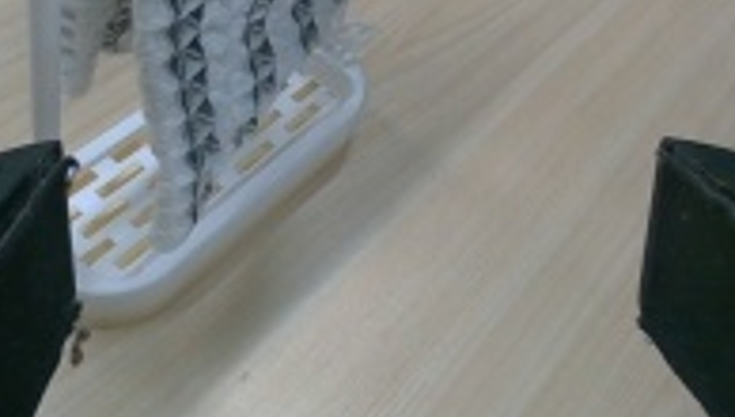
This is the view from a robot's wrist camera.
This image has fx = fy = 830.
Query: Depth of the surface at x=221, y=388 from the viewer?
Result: 28.1 centimeters
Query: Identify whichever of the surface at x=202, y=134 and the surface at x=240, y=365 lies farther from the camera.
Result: The surface at x=240, y=365
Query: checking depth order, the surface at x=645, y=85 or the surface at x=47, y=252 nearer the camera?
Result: The surface at x=47, y=252
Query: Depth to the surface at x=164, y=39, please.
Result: 18.3 centimeters
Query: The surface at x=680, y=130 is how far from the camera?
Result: 42.6 centimeters
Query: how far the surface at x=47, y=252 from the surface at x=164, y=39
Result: 10.7 centimeters
